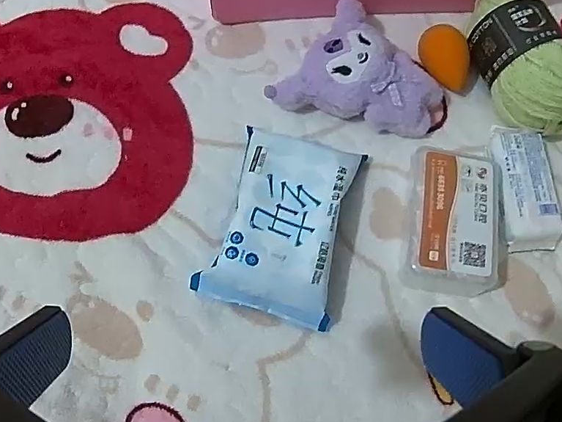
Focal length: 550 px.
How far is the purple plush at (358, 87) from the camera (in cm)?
40.4
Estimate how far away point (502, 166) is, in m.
0.362
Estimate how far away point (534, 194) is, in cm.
35.0
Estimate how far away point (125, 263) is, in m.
0.349
